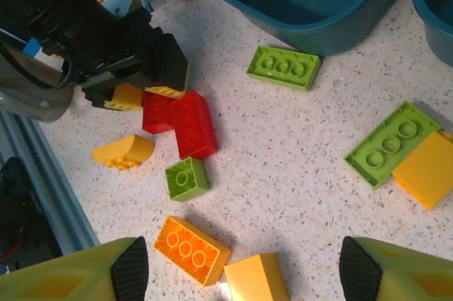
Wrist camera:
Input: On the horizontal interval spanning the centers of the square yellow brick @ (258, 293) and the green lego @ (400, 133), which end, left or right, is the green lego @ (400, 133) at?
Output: right
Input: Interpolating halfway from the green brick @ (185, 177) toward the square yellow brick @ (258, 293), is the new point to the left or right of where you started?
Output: right
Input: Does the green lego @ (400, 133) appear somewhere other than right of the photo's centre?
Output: no
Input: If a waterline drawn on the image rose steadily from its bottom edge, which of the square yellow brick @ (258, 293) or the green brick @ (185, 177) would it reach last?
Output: the green brick
